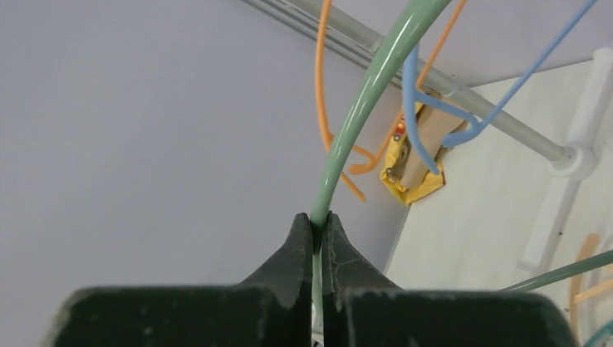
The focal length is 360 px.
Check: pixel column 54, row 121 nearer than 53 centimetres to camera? no
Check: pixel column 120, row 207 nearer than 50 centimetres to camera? no
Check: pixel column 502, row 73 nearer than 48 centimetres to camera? no
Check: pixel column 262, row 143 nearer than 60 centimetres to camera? no
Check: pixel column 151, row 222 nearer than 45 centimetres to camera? no
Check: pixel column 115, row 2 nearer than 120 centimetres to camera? yes
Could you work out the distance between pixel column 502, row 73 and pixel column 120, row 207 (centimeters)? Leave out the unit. 80.9
